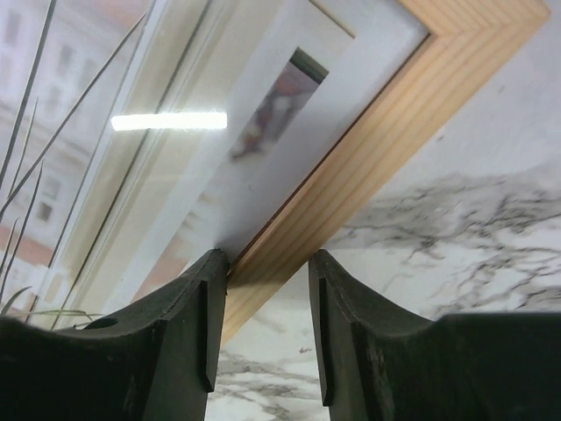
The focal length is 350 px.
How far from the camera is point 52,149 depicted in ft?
0.451

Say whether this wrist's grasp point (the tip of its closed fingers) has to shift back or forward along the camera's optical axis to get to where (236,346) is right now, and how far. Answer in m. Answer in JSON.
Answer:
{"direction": "forward", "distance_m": 0.054}

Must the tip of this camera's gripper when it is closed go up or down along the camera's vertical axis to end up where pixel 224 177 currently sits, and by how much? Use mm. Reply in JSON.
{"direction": "up", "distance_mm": 33}

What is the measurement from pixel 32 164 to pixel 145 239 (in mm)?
55

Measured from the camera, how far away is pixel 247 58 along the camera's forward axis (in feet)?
0.377

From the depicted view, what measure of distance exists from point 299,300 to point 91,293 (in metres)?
0.107

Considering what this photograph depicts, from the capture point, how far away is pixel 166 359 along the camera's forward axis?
0.248ft

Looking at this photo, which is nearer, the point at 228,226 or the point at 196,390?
the point at 196,390

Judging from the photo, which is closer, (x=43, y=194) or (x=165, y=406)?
(x=165, y=406)

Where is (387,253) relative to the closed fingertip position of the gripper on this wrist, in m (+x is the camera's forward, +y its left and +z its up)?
(0.008, -0.054, 0.001)

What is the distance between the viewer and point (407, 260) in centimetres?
15.8

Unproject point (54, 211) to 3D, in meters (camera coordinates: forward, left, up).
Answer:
(0.152, 0.102, 0.000)

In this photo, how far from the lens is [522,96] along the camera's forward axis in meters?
0.116

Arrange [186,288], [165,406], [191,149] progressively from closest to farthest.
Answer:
[165,406]
[186,288]
[191,149]

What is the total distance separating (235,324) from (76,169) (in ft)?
0.327

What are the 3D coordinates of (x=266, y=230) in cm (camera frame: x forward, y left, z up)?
(14.7, 0.7, -0.8)

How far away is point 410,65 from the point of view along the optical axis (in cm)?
11.1

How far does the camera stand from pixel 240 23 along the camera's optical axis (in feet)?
0.360

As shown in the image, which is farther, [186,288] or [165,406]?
[186,288]

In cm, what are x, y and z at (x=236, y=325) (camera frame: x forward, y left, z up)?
(17.1, 2.3, -5.6)

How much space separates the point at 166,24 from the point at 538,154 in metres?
0.140

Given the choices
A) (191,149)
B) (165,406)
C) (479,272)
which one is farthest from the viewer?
(479,272)

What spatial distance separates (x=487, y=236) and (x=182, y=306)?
0.426 feet

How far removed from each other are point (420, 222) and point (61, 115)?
150mm

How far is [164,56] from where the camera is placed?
0.117m

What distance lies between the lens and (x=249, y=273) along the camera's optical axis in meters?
0.154

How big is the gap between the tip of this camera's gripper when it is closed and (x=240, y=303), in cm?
3.1
